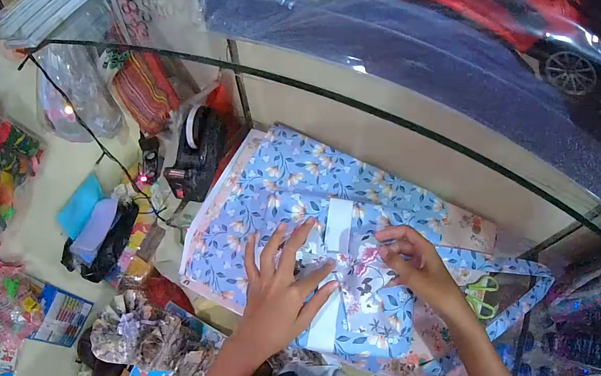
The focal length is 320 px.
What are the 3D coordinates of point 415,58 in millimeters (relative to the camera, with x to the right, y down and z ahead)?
(42, -49, 106)

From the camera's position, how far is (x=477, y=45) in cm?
10.3

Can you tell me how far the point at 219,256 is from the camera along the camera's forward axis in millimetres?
510

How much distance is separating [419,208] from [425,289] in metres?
0.233

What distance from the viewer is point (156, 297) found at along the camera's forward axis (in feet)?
3.620

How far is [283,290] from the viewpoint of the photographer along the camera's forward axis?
327 millimetres

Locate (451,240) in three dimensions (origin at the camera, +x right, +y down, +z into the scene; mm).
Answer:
(262, 85, 504)

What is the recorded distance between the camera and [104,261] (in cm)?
91.5

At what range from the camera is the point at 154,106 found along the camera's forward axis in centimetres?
53.2

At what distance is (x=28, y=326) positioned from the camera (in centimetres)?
70.7

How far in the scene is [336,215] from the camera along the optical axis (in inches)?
17.30

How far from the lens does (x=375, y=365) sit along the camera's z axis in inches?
17.16

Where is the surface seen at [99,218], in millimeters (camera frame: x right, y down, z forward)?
(-715, 85, 967)
